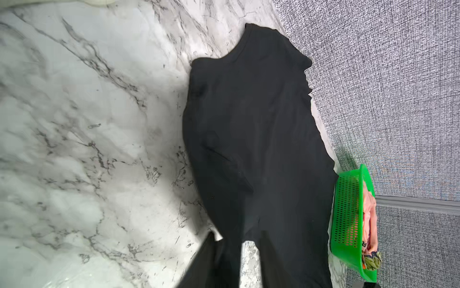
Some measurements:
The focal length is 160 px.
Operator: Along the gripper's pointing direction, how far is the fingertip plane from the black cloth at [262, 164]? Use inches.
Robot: Something like 8.1 in.
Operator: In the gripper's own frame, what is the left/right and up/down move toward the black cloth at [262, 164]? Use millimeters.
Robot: Shift 55 mm to the right and 84 mm down.
